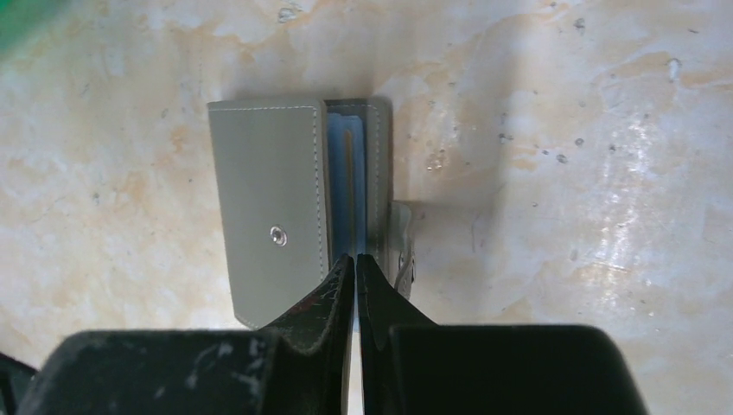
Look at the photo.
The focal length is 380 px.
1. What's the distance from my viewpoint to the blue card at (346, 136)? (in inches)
5.7 inches
